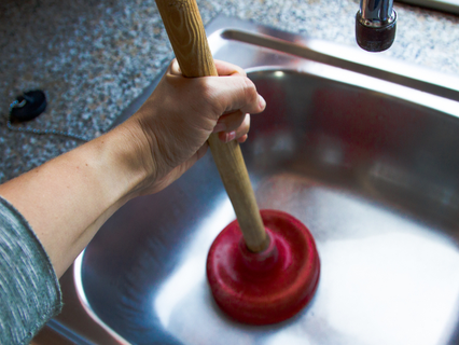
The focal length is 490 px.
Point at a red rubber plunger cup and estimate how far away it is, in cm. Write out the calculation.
Location: (264, 271)
Endpoints: (214, 298), (315, 244)
Size in the image = √((315 - 214)² + (298 - 244)²) = 115 px
True size ≈ 12.4 cm
Distance from the camera = focal length × true size / size in the image = 490 × 12.4 / 115 = 52.8 cm
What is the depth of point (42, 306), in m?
0.30
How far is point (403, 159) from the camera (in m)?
0.60
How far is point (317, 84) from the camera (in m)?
0.59
